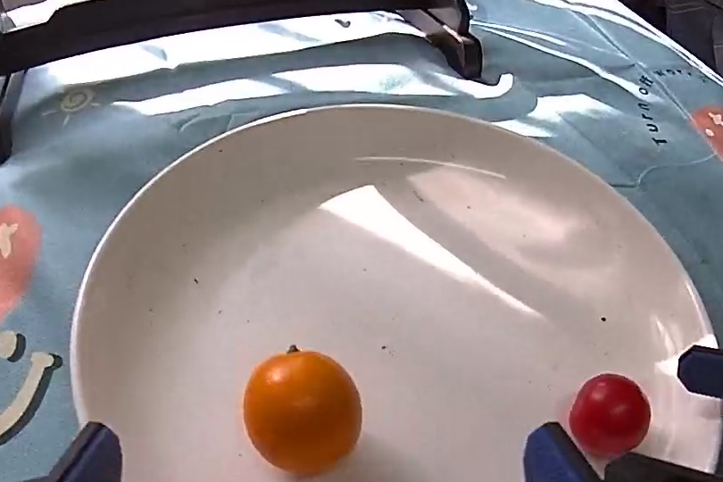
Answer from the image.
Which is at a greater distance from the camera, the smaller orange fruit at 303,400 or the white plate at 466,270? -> Looks like the white plate.
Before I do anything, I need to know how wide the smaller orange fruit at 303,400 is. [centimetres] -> My estimate is 3.6 centimetres.
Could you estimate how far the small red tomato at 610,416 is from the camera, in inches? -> Estimated at 6.8 inches.
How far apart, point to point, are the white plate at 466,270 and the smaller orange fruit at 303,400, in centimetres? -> Best guess: 12.0 centimetres.
